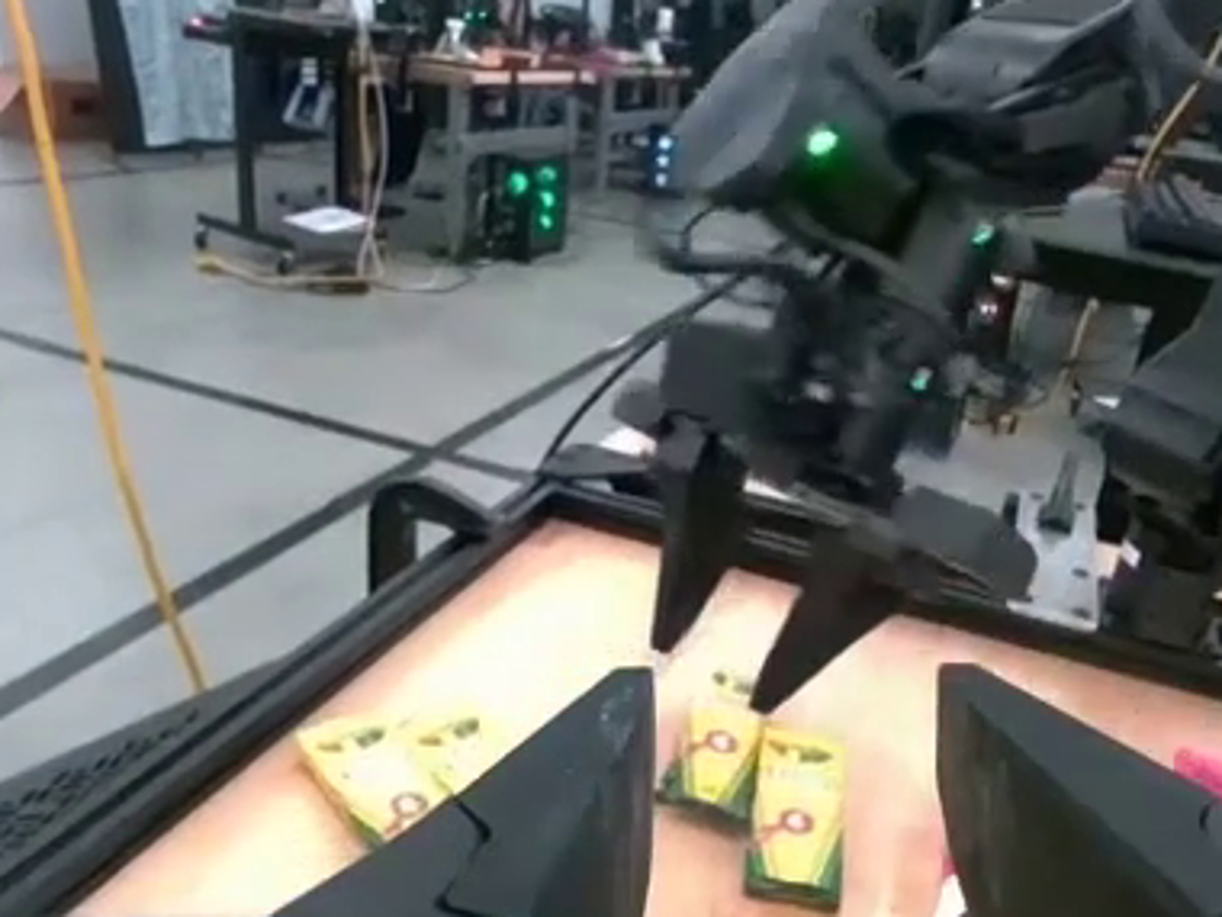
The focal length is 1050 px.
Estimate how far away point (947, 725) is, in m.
0.102
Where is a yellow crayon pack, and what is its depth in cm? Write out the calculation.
Location: (381, 786)
Opposite edges: (332, 796), (404, 741)
Size in pixels = √((404 − 332)² + (796 − 741)²) = 91 px
Real size ≈ 3.6 cm
Depth = focal length × real size / size in pixels = 1050 × 3.6 / 91 = 41.5 cm
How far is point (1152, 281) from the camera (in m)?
1.061
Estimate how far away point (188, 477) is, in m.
2.559
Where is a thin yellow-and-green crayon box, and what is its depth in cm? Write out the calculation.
Location: (802, 760)
Opposite edges: (755, 812), (845, 822)
Size in pixels = √((845 − 755)² + (822 − 812)²) = 91 px
Real size ≈ 3.8 cm
Depth = focal length × real size / size in pixels = 1050 × 3.8 / 91 = 43.8 cm
